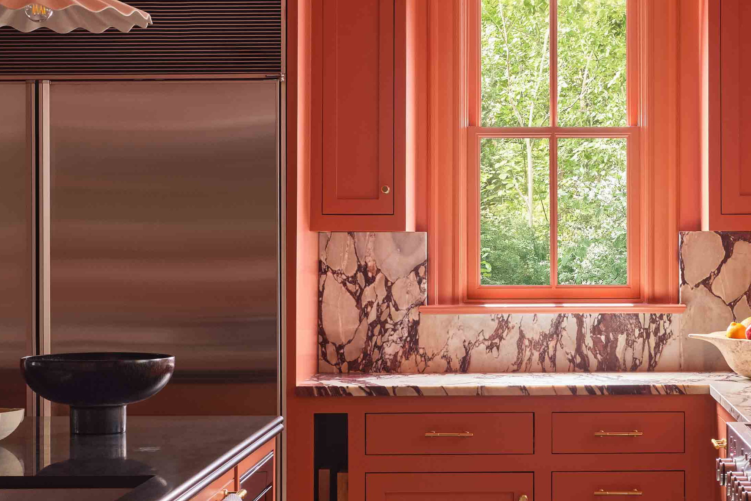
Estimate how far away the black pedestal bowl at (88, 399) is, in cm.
272.3
